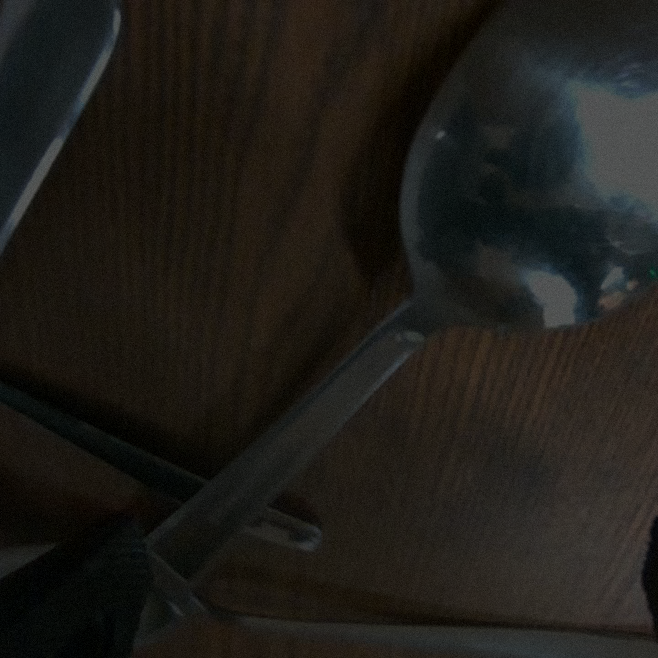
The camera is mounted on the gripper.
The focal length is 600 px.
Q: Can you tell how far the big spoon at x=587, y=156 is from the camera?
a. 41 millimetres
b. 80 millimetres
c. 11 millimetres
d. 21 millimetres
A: b
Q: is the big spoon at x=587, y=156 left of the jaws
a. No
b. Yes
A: a
